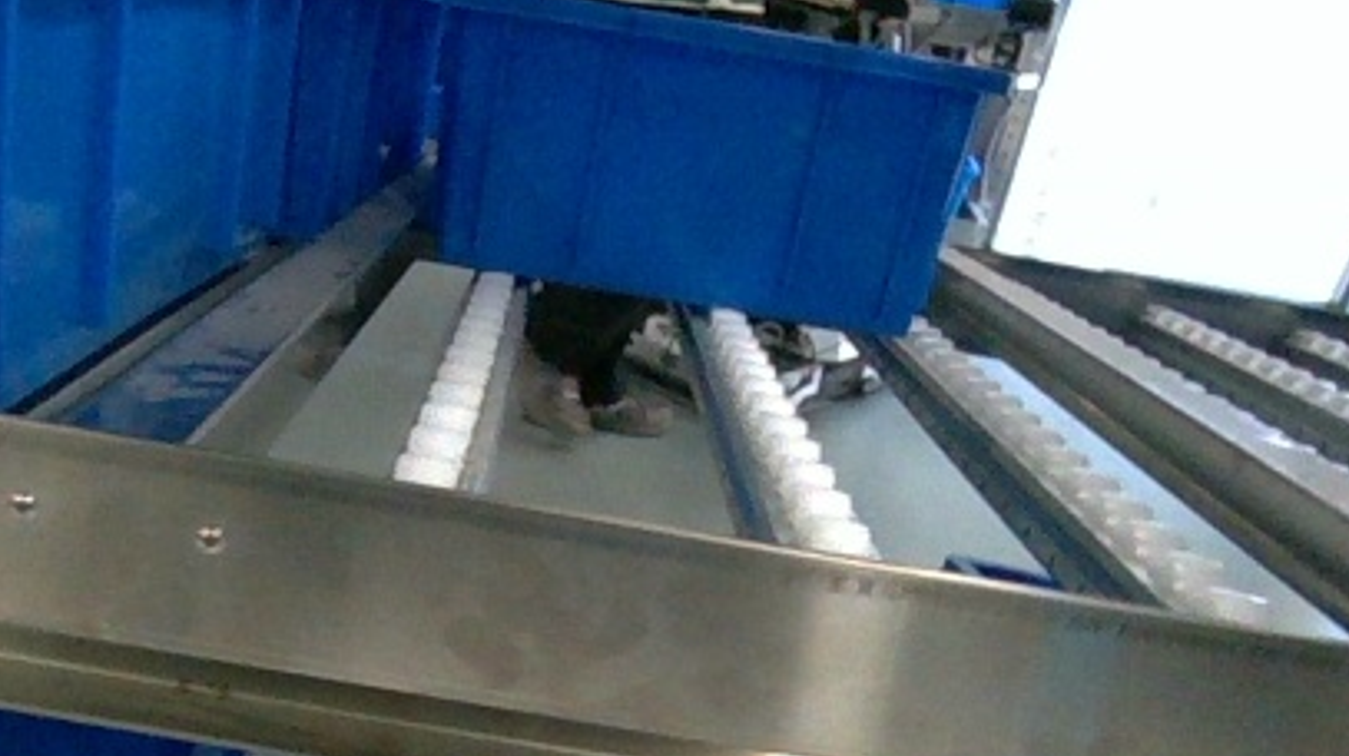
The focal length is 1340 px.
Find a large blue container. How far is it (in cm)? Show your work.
Location: (628, 150)
Edges: (444, 119), (951, 204)
Size in the image = √((951 − 444)² + (204 − 119)²) = 514 px
Real size ≈ 32.6 cm
Depth = focal length × real size / size in the image = 1340 × 32.6 / 514 = 85.0 cm
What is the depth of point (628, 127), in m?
0.835
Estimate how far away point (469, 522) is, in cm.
38.9
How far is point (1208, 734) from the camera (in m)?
0.403
